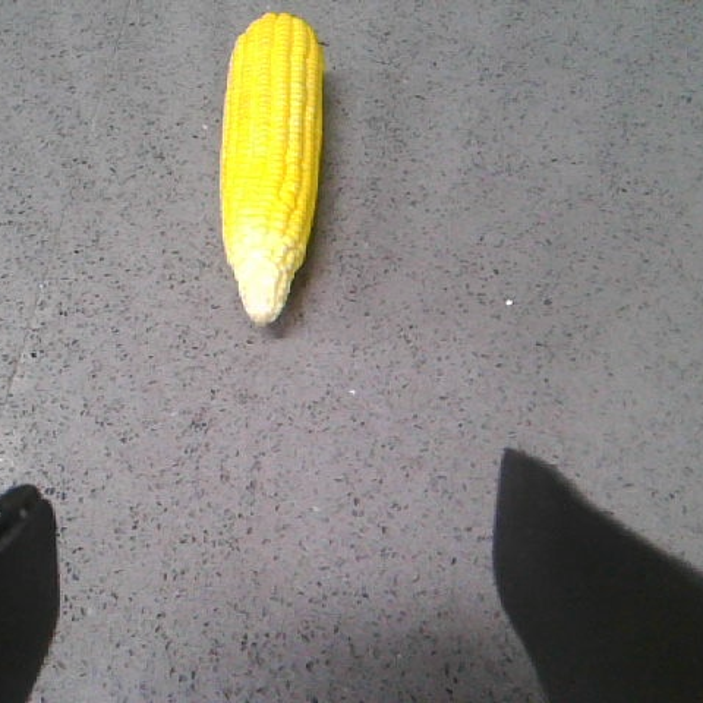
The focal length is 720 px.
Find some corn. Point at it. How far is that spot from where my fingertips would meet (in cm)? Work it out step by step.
Where the fingertips would meet: pixel (285, 532), depth ≈ 11.7 cm
Corn: pixel (273, 123), depth ≈ 33.9 cm
Forward = object depth - fingertip depth = 33.9 - 11.7 = 22.2 cm
Right of the fingertips ≈ 0.0 cm
Down from the fingertips ≈ -13.1 cm
Straight-line distance = sqrt(forward^2 + right^2 + down^2) = sqrt(22.2^2 + 0.0^2 + (-13.1)^2) = 25.8 cm
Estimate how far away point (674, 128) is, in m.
0.395
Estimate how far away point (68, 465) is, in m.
0.293
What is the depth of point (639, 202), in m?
0.365
